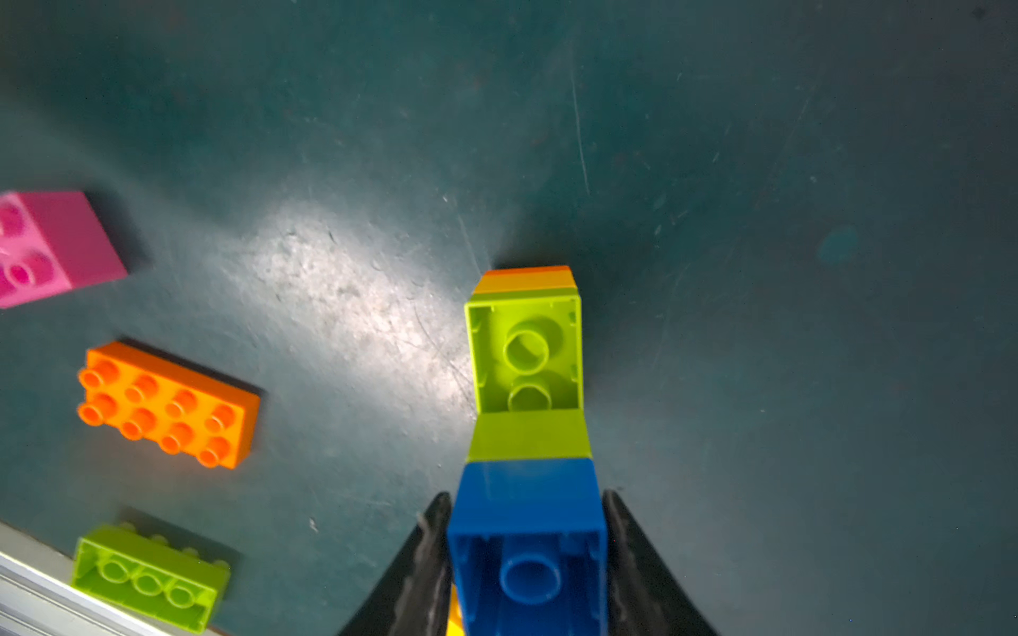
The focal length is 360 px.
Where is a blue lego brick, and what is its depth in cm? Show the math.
Location: (528, 531)
Edge pixels: (449, 547), (606, 547)
Size in pixels = 606 - 449 = 157 px
Actual size ≈ 3.1 cm
Depth = focal length · actual size / size in pixels = 360 · 3.1 / 157 = 7.1 cm
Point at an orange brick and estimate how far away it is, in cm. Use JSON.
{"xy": [525, 279], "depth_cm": 11.9}
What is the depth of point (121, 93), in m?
0.130
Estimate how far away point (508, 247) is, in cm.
13.9
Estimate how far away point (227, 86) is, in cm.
12.8
